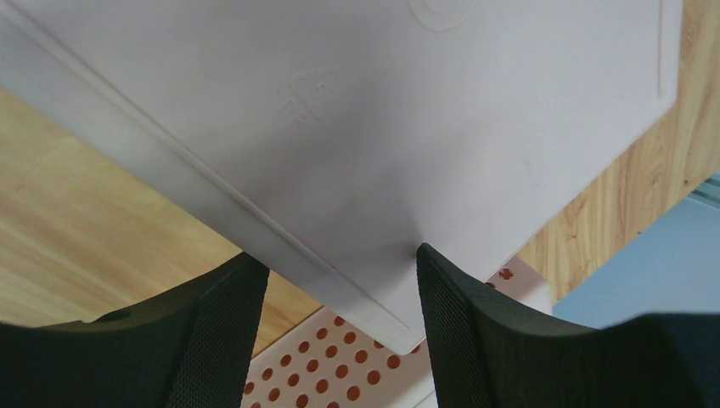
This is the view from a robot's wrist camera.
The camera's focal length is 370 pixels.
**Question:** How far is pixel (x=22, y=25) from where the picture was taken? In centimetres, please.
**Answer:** It's roughly 7.0 centimetres from the lens.

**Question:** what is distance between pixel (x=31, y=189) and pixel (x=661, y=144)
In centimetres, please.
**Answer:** Close to 50.4 centimetres.

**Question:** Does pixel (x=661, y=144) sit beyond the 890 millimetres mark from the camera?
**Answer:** no

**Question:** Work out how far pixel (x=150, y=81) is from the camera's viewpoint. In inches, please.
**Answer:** It's about 3.2 inches away.

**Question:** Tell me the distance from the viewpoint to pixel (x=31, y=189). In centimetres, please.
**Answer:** I'd say 14.9 centimetres.

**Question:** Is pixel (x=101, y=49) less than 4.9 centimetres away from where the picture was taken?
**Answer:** no

